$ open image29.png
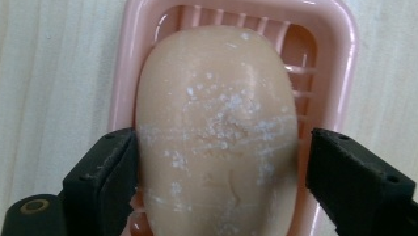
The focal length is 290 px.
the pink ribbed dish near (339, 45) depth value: 105 mm.
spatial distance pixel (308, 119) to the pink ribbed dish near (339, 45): 29 mm.
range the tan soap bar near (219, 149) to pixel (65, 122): 87 mm.
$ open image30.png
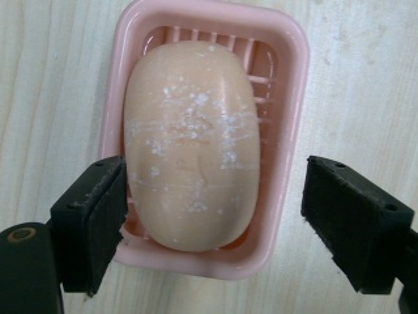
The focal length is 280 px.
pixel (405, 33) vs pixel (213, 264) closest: Pixel (213, 264).
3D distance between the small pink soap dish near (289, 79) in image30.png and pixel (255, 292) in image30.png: 121 mm.
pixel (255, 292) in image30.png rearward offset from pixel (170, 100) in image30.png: 58 mm.
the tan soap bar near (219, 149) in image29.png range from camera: 79 mm.
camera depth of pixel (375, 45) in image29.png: 138 mm.
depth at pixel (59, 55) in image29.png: 127 mm.
